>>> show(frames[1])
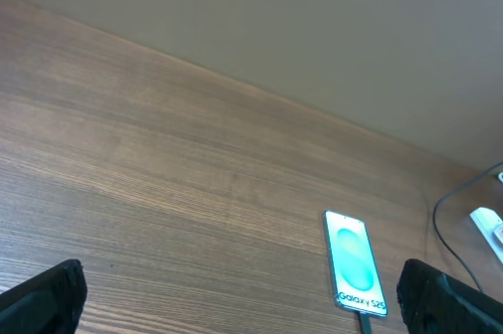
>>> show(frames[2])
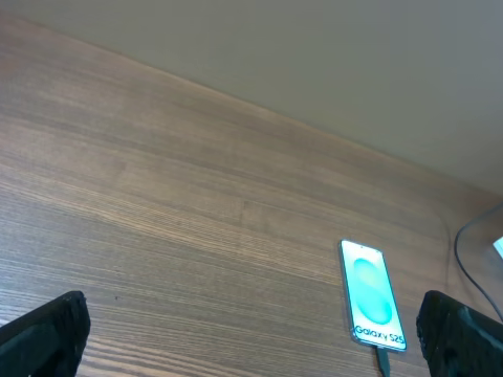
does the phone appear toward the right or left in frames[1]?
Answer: right
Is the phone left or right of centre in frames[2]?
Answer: right
